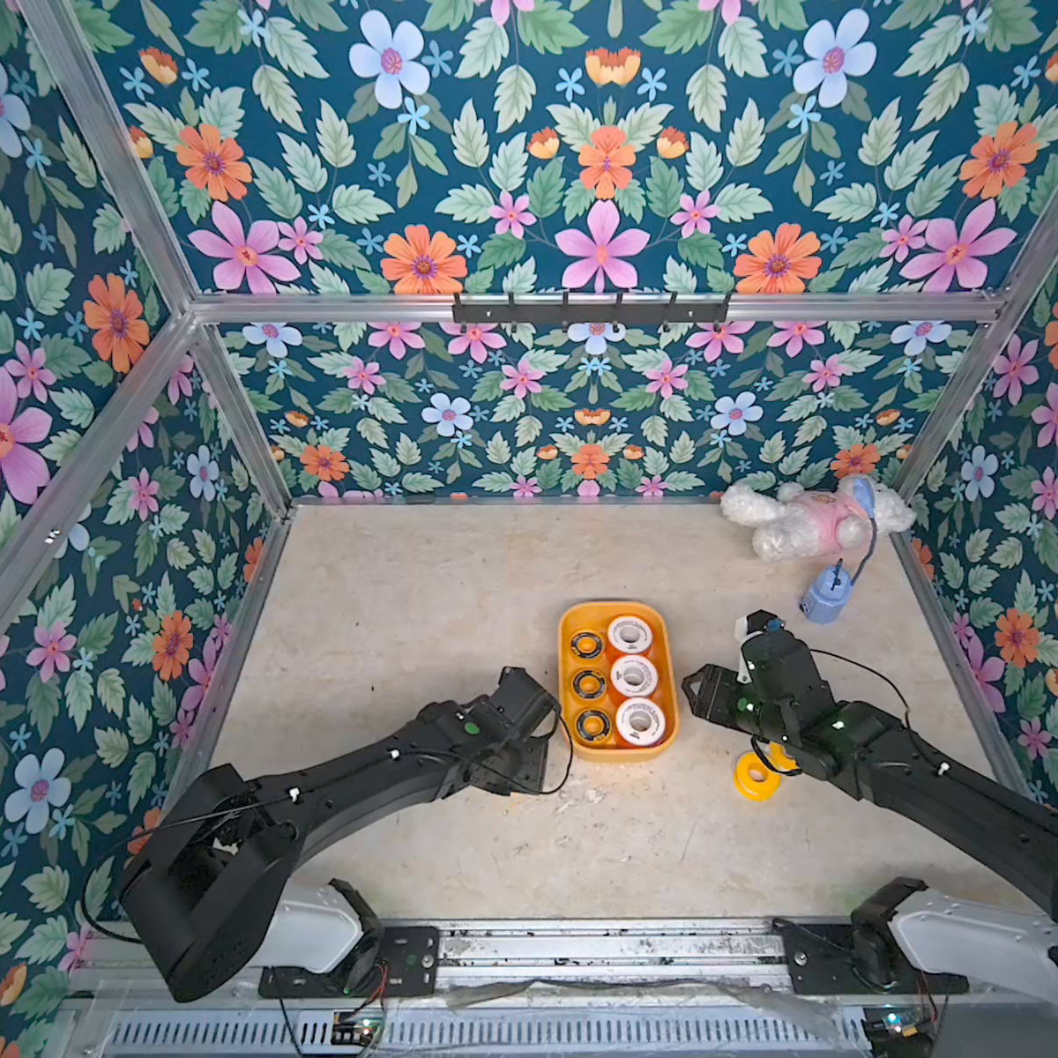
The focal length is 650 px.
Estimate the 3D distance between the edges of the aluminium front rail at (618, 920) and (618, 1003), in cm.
8.3
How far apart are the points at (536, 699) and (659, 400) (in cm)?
61.7
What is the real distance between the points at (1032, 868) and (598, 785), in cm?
52.2
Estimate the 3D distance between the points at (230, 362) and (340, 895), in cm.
81.5
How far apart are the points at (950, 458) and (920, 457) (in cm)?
4.7
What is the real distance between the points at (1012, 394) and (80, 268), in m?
1.256
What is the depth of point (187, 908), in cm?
43.2
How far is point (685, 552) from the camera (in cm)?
115.9
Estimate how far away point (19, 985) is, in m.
0.681
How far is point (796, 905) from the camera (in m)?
0.795
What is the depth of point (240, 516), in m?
1.145
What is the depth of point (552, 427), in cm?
113.8
